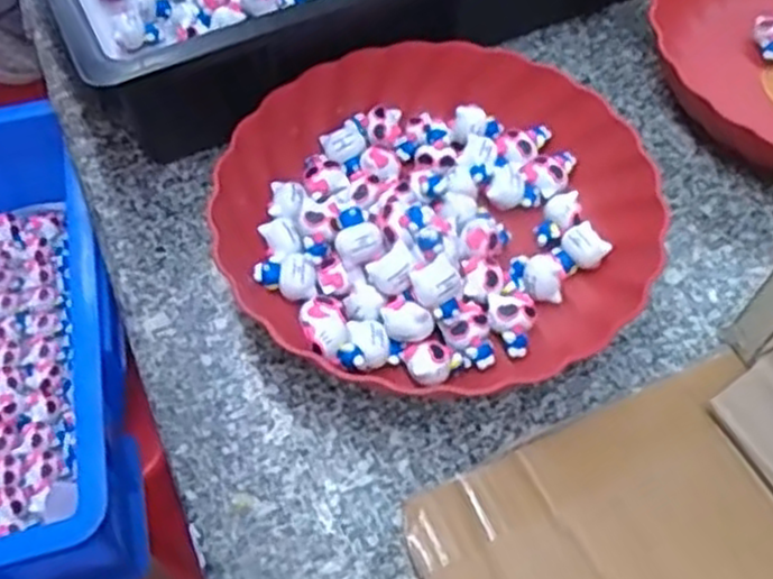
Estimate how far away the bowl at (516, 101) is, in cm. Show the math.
Opposite edges: (207, 218), (668, 218)
Real size ≈ 26.7 cm
Apparent size = 668 - 207 = 461 px
Focal length ≈ 820 px
Distance from the camera = focal length * real size / apparent size = 820 * 26.7 / 461 = 47.5 cm
